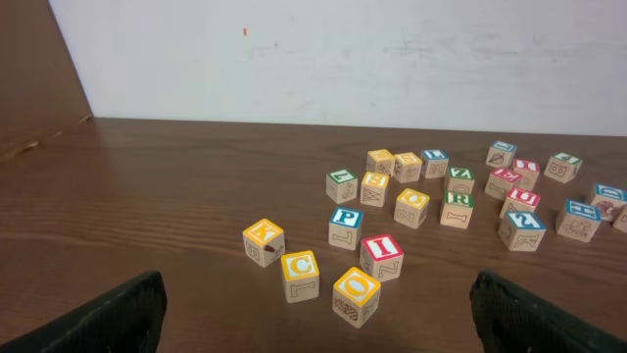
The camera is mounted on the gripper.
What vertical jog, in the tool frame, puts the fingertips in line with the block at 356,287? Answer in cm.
Down 12.2 centimetres.

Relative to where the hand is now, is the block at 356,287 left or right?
Right.

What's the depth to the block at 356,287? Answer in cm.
25.8 centimetres.

